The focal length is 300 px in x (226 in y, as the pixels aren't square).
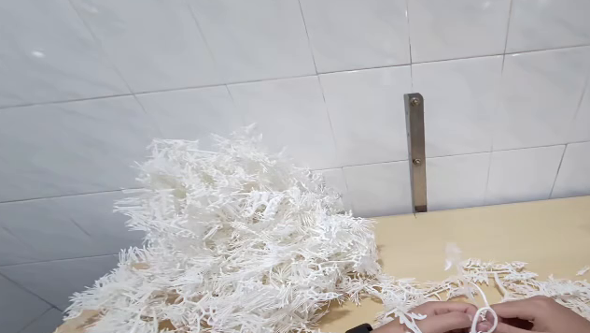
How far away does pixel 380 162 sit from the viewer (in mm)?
611

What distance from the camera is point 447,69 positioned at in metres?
0.519

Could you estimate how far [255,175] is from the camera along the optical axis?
0.403m

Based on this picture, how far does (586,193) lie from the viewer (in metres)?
0.537

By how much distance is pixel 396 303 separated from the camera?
0.315 metres

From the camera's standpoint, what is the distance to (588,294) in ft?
0.847

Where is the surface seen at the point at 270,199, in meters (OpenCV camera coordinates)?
(-0.029, 0.053, 0.380)

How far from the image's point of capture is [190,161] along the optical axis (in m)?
0.471

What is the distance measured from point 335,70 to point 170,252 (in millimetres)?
432

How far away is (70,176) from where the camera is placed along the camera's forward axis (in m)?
0.748

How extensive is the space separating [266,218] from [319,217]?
7.4 centimetres

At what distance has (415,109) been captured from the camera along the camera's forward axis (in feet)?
1.789

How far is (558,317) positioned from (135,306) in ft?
1.612

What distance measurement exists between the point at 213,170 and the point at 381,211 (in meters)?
0.384

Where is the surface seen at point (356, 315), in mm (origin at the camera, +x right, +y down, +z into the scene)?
(72, 260, 343)

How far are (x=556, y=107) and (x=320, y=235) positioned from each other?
1.727ft

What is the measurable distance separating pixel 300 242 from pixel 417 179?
35.4 cm

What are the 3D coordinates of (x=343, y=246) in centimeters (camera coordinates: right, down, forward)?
(5.6, 12.9, 36.1)
